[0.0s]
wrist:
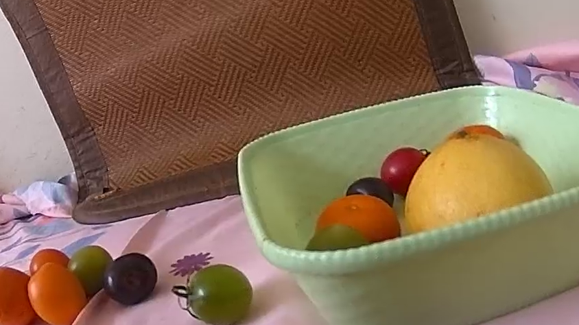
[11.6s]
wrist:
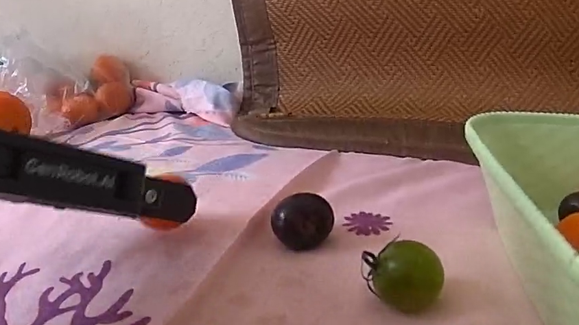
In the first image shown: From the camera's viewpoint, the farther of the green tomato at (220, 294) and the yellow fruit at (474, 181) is the green tomato.
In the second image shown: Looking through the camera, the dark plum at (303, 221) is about 23.8 centimeters away.
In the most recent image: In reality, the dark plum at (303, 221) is 2.9 centimeters wide.
